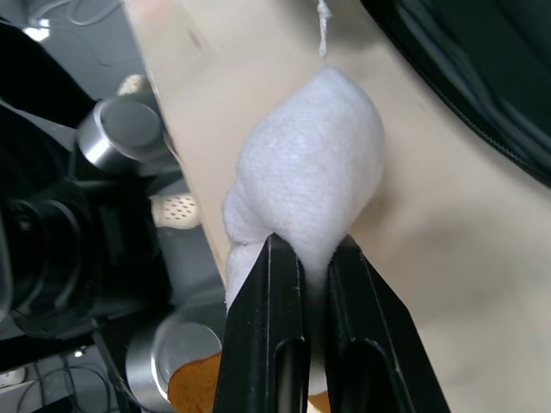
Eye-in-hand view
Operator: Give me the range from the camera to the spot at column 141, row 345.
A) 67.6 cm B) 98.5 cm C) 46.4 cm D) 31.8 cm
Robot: D)
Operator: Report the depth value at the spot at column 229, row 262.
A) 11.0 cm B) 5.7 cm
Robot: A)
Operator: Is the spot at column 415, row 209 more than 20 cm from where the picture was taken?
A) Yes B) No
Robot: B)
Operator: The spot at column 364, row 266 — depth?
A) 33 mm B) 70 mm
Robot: B)
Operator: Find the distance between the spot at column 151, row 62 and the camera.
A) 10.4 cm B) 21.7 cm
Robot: B)
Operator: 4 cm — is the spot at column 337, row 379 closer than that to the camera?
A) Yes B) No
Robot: B)
